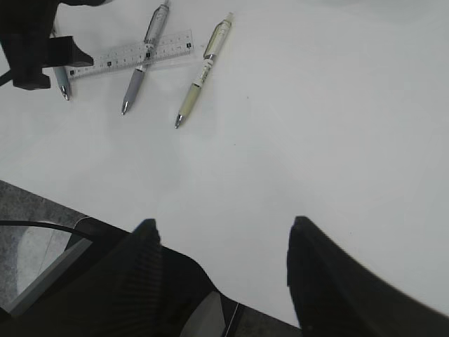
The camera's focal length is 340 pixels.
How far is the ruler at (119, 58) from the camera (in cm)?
41.4
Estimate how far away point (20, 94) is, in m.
0.425
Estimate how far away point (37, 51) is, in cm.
24.7
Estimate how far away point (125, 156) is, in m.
0.403
